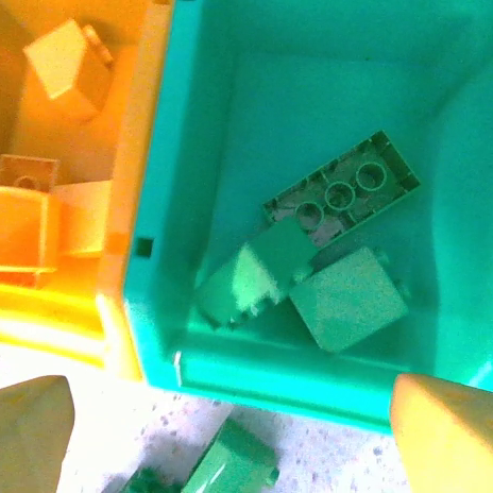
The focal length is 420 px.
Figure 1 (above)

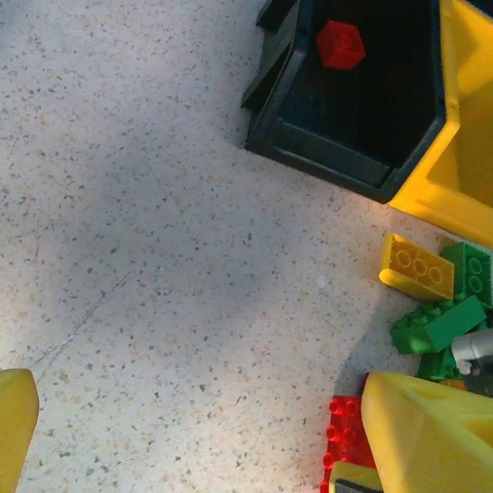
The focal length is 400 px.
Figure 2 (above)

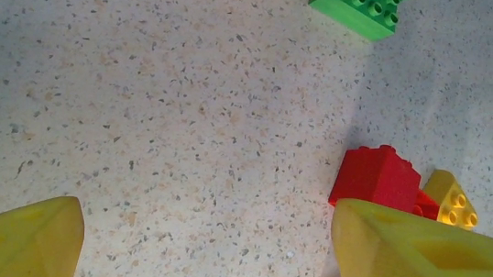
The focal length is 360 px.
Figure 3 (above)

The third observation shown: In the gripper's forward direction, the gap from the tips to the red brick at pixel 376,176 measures 3.6 inches.
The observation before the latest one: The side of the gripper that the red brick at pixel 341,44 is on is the right.
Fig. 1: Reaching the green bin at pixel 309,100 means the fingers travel 1.6 inches right, 1.7 inches up and 5.9 inches forward.
